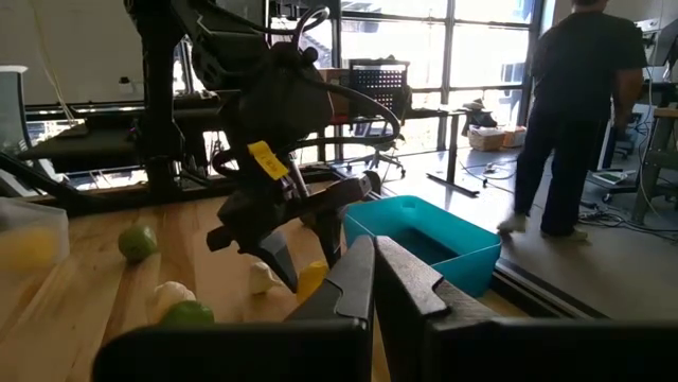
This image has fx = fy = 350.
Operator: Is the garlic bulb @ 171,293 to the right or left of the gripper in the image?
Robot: left
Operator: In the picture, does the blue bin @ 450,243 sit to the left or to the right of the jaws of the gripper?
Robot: right
